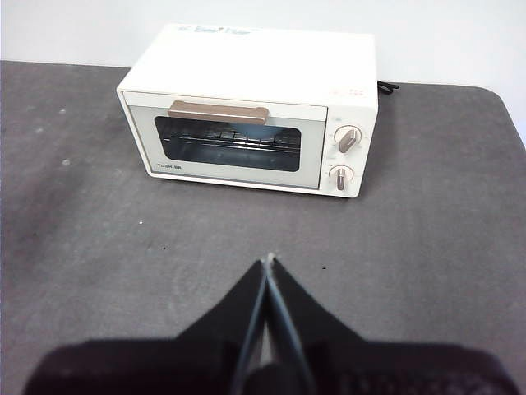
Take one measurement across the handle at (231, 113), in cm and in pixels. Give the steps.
True span ≈ 13.3 cm
Endpoints: (169, 108), (267, 116)
Apparent span = sqrt((267 - 169)^2 + (116 - 108)^2) = 98 px
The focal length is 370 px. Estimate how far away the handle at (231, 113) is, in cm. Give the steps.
Distance = focal length * true span / apparent span = 370 * 13.3 / 98 = 50.2 cm
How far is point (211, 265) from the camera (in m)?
0.552
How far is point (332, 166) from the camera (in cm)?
55.9
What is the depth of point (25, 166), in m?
0.693
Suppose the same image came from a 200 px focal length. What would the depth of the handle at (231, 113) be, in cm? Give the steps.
Distance = focal length * true span / apparent span = 200 * 13.3 / 98 = 27.1 cm
